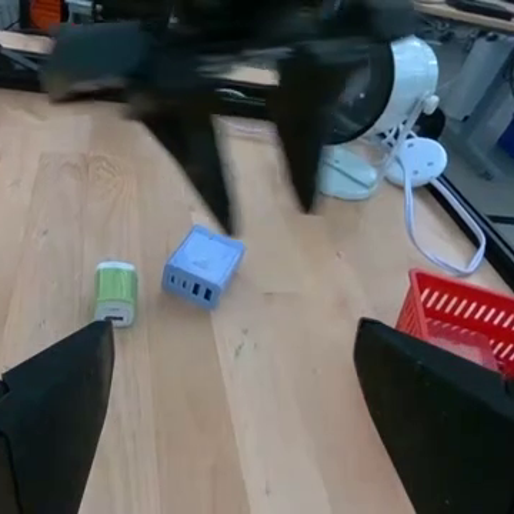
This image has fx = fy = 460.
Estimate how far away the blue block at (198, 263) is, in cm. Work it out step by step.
True size: about 4.4 cm
Endpoints: (175, 252), (230, 279)
Size in pixels = sqrt((230 - 175)^2 + (279 - 252)^2) = 61 px
Distance from the camera = focal length * true size / size in pixels = 460 * 4.4 / 61 = 33.2 cm
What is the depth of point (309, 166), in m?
0.237
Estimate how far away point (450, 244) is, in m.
0.456
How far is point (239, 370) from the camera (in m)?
0.301
